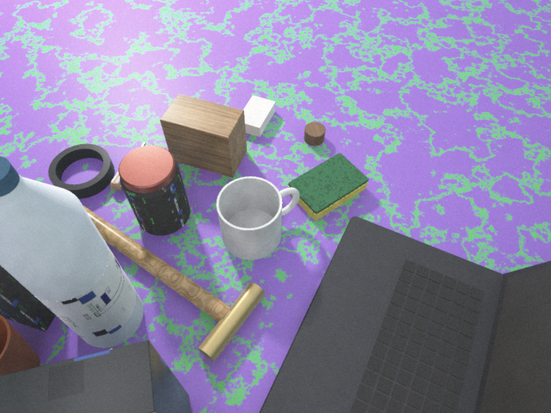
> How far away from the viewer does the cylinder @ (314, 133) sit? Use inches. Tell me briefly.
The cylinder @ (314, 133) sits about 29.8 inches away.
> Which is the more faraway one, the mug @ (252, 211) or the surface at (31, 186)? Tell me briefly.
The mug @ (252, 211) is more distant.
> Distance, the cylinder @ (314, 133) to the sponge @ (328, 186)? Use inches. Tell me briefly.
Somewhere around 4.6 inches.
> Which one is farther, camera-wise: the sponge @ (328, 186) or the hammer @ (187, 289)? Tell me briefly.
The farther one is the sponge.
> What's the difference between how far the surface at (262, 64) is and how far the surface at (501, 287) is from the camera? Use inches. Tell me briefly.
Depth difference is 11.5 inches.
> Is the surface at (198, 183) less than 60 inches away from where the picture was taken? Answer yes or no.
Yes.
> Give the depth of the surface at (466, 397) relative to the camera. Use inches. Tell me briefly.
The surface at (466, 397) sits about 20.8 inches away.
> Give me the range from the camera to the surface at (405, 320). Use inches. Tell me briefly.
The camera is 22.9 inches from the surface at (405, 320).
